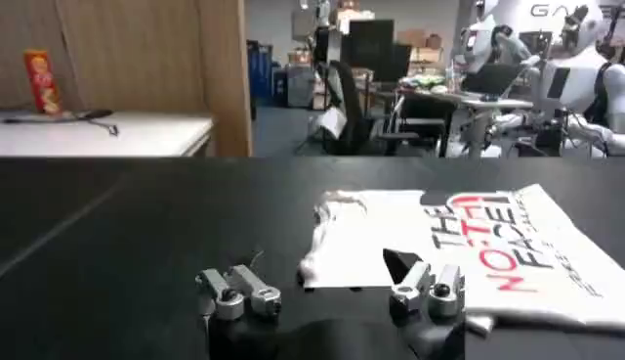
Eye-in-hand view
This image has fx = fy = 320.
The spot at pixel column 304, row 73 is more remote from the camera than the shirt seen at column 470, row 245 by 564 cm.
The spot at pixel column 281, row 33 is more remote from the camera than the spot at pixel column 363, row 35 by 412 cm.
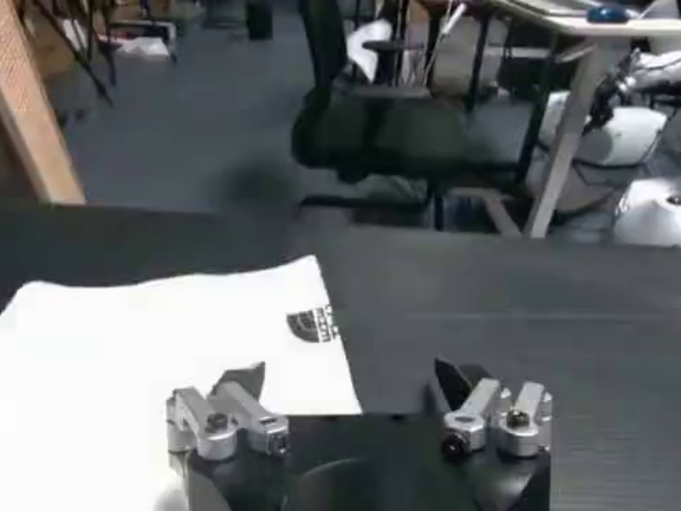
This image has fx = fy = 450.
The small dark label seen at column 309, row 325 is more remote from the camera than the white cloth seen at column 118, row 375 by 3 cm.
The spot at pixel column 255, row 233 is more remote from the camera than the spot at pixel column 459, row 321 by 7 cm.
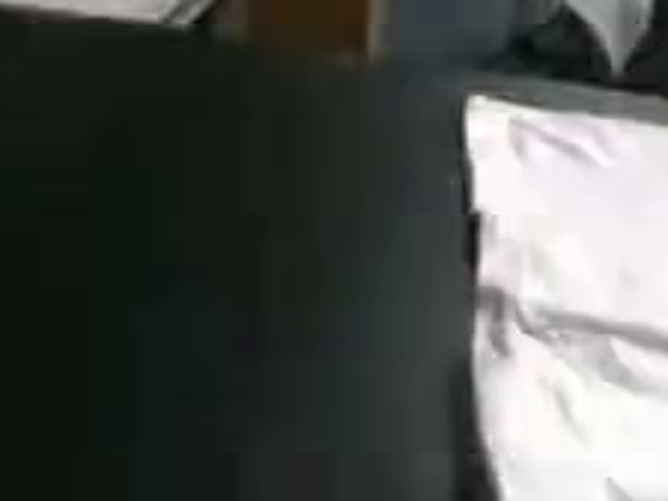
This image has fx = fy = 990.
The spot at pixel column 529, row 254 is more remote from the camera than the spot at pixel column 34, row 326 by 5 cm.
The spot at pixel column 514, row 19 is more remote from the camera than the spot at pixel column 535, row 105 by 364 cm.
